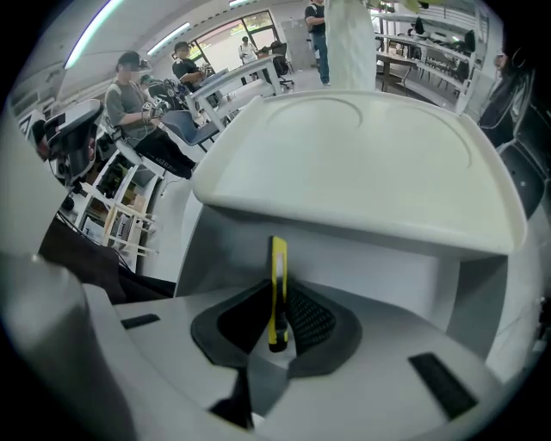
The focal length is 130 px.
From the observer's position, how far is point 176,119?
2.715 ft

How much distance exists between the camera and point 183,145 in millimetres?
2269

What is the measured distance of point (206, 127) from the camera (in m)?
1.109

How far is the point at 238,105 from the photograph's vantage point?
0.734m

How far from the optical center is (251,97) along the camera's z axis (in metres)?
0.707

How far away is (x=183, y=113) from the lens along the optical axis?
934 mm

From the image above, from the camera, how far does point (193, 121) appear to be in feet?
3.524
